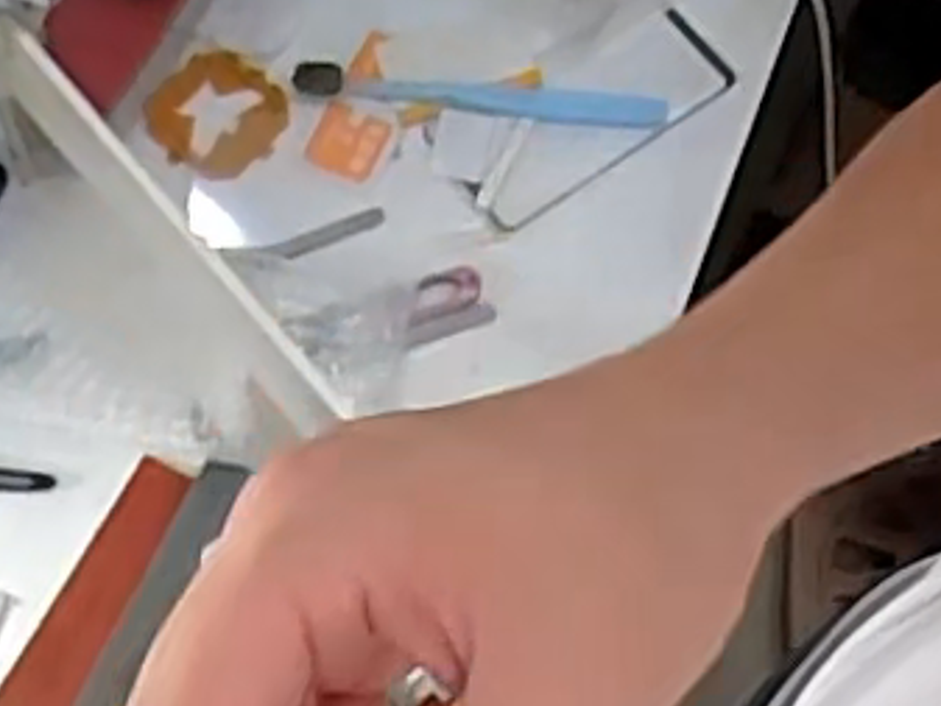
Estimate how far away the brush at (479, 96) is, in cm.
77.9
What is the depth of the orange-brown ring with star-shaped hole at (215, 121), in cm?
78.0
